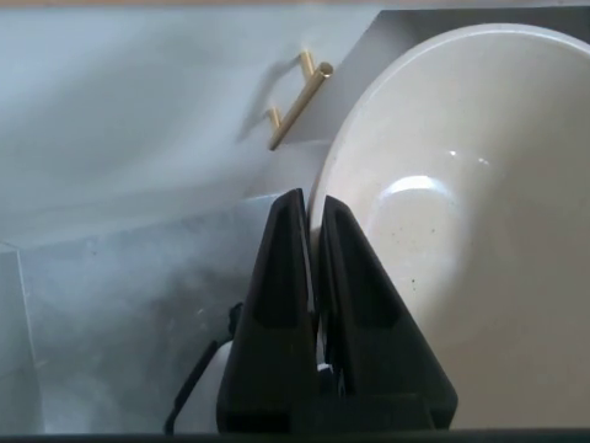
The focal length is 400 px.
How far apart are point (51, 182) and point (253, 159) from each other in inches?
9.40

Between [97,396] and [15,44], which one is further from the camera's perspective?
[97,396]

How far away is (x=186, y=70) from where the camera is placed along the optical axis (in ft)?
0.902

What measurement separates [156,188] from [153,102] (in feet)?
0.840

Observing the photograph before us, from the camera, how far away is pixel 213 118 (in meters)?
0.367

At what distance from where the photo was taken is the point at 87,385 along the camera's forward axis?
2.544ft

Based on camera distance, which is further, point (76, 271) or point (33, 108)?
point (76, 271)

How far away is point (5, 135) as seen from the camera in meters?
0.297

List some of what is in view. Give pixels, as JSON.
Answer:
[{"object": "small brass bar handle", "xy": [298, 101]}]

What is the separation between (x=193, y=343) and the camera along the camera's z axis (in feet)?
2.821

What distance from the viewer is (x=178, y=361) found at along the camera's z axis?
0.844 m

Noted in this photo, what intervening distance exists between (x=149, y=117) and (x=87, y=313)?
0.611 metres

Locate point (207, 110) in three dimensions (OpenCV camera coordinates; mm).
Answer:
(-76, -96, 345)

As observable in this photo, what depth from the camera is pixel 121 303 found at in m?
0.817

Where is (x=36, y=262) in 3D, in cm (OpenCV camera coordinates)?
(-51.1, 8.1, 76.9)

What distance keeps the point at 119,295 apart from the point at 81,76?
661 millimetres

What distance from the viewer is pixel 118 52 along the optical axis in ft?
0.772
